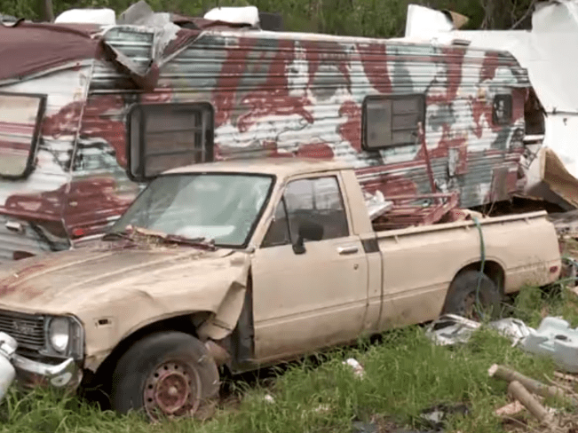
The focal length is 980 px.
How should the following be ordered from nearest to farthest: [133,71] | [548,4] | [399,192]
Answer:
[133,71]
[399,192]
[548,4]

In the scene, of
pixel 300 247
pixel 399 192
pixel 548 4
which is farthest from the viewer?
pixel 548 4

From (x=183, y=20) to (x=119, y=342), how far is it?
467 cm

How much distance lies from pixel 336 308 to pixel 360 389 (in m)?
0.95

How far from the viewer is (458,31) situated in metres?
16.9

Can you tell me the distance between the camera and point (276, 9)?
19881 mm

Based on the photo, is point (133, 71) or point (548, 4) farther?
point (548, 4)

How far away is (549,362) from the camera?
6.70m

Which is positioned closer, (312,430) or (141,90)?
(312,430)

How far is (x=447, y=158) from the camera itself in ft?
41.1

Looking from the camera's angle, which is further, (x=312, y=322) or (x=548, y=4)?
(x=548, y=4)

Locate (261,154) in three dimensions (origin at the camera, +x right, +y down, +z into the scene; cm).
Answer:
(-27, -61, 966)

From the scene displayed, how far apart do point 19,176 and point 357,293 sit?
9.95ft

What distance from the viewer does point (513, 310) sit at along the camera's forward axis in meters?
8.28

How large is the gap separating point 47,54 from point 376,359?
378 cm

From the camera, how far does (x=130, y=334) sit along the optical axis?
5472mm

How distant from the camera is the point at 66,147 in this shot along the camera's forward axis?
7812mm

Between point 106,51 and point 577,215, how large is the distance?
825 cm

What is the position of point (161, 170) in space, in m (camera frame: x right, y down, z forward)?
(-1.13, -0.41, 8.65)

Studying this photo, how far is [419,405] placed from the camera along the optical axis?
5.76 meters

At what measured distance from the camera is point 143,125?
27.7ft

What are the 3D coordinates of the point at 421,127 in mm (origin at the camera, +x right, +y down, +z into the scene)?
(1608, -1086, 11998)

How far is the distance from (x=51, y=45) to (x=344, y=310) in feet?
11.0
